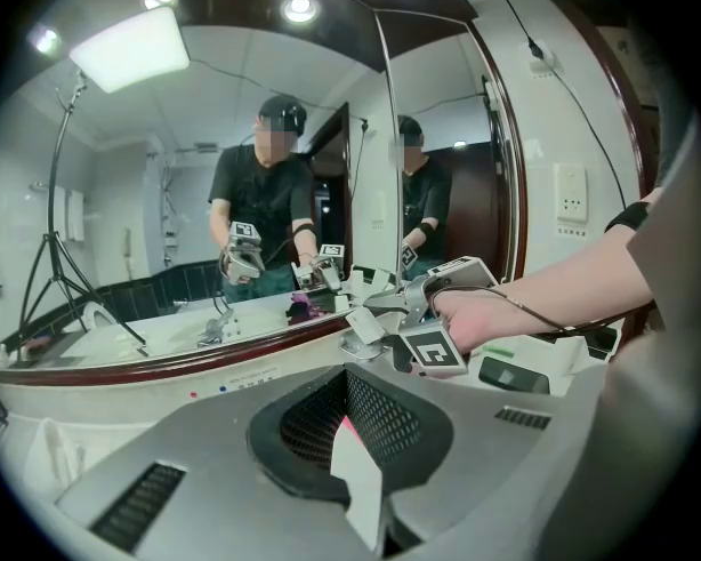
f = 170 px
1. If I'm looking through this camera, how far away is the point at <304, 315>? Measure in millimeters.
595 mm
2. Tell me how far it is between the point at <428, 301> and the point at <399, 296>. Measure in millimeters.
64 mm
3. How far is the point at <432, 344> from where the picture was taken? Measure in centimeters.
14.6 cm
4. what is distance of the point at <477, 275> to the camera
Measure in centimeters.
17.6 cm
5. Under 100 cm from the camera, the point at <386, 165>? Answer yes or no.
yes
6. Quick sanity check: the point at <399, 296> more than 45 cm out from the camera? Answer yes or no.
no
